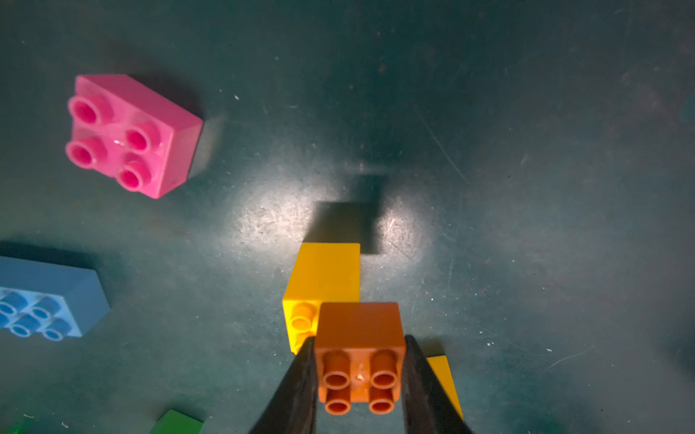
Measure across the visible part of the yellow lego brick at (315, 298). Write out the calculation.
True span ≈ 3.1 cm
Opposite edges: (283, 298), (359, 299)
Span in pixels = √((359 − 283)² + (299 − 298)²) = 76 px
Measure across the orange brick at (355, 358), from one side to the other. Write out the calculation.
True span ≈ 3.0 cm
Opposite edges: (316, 358), (403, 358)
Span in pixels = 403 − 316 = 87 px
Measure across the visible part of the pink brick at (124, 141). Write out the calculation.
True span ≈ 3.4 cm
Opposite edges: (108, 176), (150, 89)
Span in pixels = √((150 − 108)² + (176 − 89)²) = 97 px
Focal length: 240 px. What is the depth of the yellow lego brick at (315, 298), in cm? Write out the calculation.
Depth = focal length × true span ÷ span in pixels = 240 × 3.1 ÷ 76 = 9.8 cm
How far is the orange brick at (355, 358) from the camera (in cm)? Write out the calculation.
Depth = focal length × true span ÷ span in pixels = 240 × 3.0 ÷ 87 = 8.3 cm
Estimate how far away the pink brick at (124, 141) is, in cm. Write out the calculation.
Depth = focal length × true span ÷ span in pixels = 240 × 3.4 ÷ 97 = 8.4 cm
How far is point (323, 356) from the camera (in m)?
0.083
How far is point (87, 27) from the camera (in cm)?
8.7
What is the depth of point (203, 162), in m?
0.109
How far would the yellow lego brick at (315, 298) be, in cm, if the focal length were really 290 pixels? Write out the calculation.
Depth = focal length × true span ÷ span in pixels = 290 × 3.1 ÷ 76 = 11.8 cm
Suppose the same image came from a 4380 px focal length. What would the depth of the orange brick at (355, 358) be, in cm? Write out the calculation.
Depth = focal length × true span ÷ span in pixels = 4380 × 3.0 ÷ 87 = 151.0 cm
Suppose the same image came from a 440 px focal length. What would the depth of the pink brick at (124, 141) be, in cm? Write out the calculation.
Depth = focal length × true span ÷ span in pixels = 440 × 3.4 ÷ 97 = 15.4 cm
